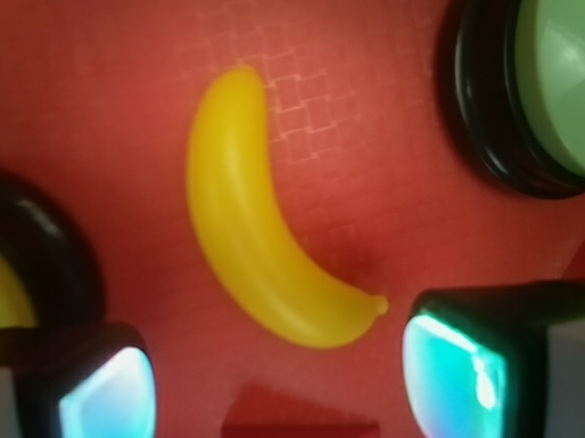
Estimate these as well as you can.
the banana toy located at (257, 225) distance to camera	9.1cm
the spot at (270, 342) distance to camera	12.5cm
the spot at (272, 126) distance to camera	11.0cm
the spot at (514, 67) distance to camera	9.5cm
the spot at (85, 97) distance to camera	10.0cm
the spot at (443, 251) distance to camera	12.9cm
